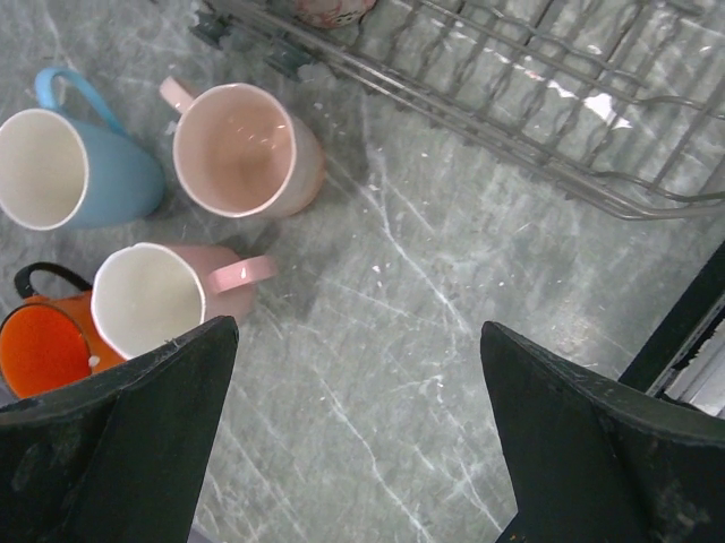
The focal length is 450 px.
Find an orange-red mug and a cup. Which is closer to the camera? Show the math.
Orange-red mug: pixel (53, 347), depth ≈ 38.5 cm
Cup: pixel (156, 291), depth ≈ 34.7 cm
Depths: 34.7 < 38.5
Closer to the camera: cup
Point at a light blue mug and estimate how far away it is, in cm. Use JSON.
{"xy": [71, 174], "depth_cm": 35.7}
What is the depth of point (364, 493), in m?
0.398
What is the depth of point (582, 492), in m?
0.082
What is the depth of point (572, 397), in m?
0.087
